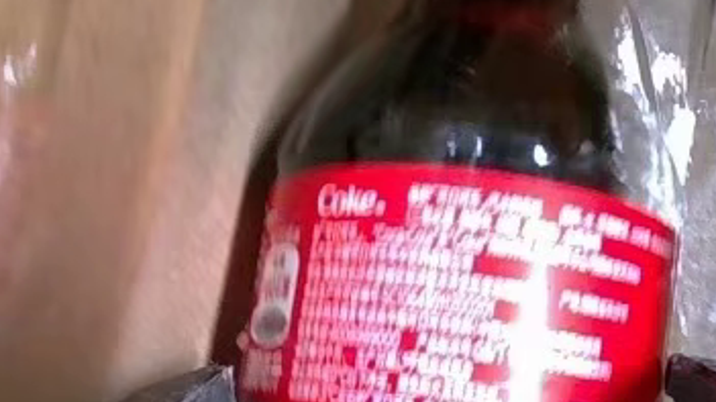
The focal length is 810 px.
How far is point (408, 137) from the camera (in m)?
0.094
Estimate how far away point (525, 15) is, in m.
0.104
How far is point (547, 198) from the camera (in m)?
0.091
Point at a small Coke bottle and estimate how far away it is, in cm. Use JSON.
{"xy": [439, 378], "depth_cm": 8.9}
